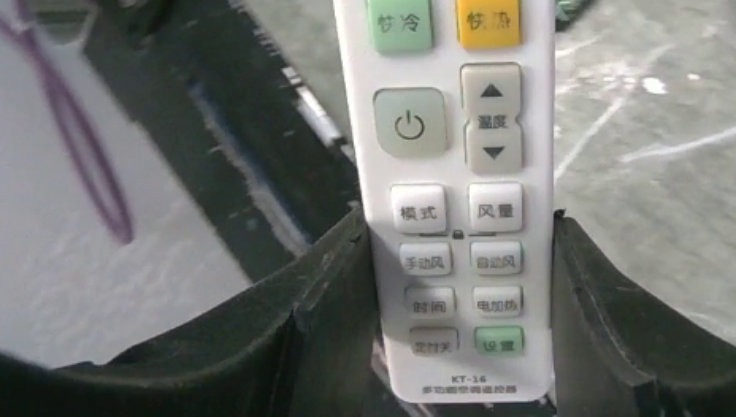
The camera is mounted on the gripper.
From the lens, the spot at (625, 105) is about 25.4 centimeters away.
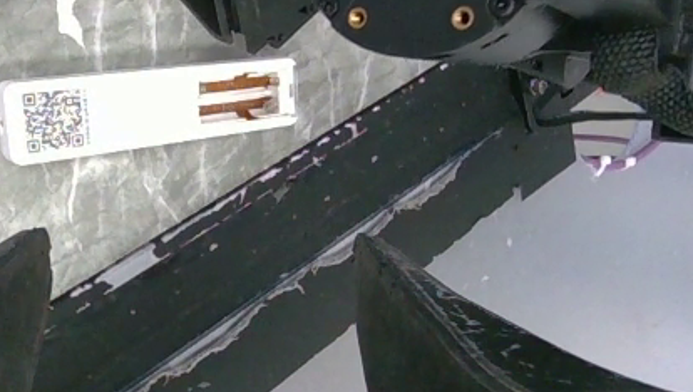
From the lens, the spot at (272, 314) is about 40.7 centimeters away.
